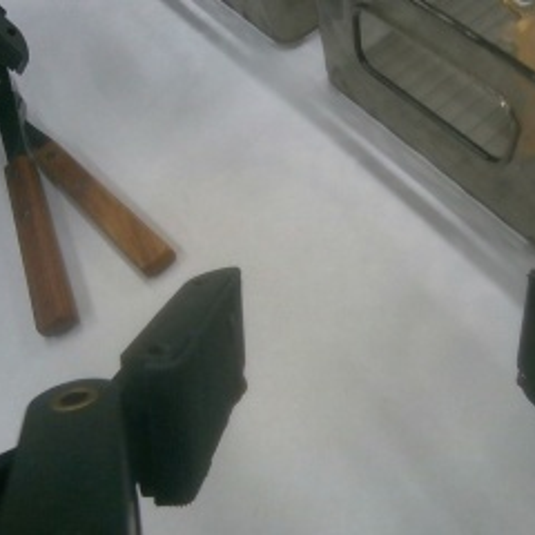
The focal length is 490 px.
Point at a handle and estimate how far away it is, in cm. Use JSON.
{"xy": [47, 284], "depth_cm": 20.6}
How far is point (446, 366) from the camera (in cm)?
18.4
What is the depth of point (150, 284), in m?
0.21
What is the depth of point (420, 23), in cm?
16.6
